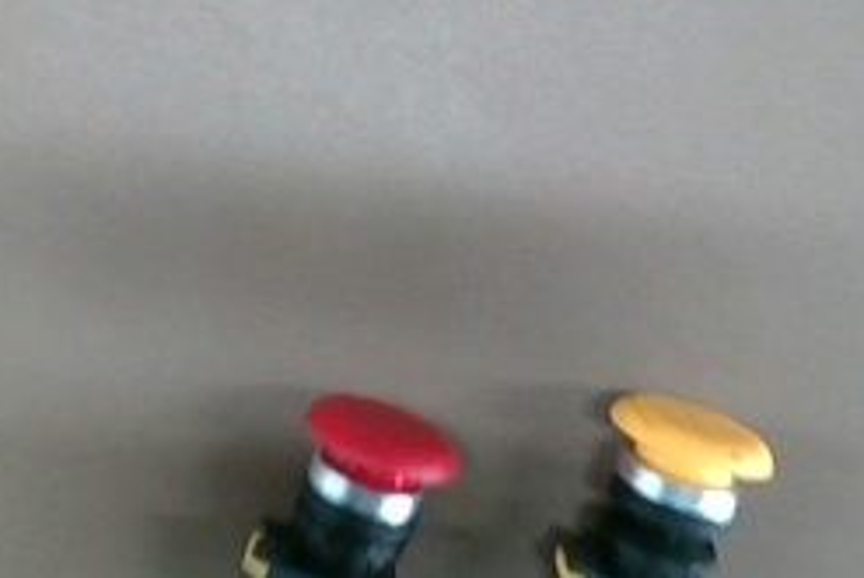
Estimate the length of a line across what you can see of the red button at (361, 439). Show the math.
True size ≈ 3.7 cm
Edge pixels: (307, 421), (456, 471)
Size in pixels = √((456 - 307)² + (471 - 421)²) = 157 px
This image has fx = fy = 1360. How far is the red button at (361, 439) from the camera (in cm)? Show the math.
Distance from the camera = focal length · true size / size in pixels = 1360 · 3.7 / 157 = 32.1 cm
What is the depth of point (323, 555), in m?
0.319
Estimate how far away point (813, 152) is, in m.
0.338
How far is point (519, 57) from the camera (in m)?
0.340
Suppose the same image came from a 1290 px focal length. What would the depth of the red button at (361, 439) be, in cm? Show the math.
Distance from the camera = focal length · true size / size in pixels = 1290 · 3.7 / 157 = 30.4 cm
